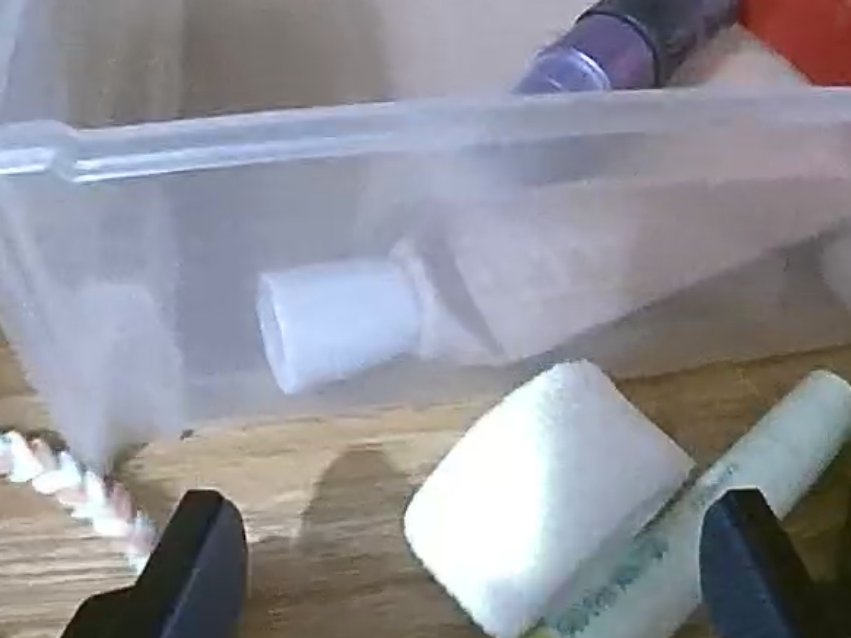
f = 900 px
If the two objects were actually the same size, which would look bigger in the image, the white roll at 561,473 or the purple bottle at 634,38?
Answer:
the white roll
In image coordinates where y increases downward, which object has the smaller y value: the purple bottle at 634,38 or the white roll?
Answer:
the purple bottle
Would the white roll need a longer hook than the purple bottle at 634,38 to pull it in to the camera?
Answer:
no
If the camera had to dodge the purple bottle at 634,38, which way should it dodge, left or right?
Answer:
left
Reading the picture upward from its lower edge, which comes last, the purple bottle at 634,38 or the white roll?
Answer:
the purple bottle
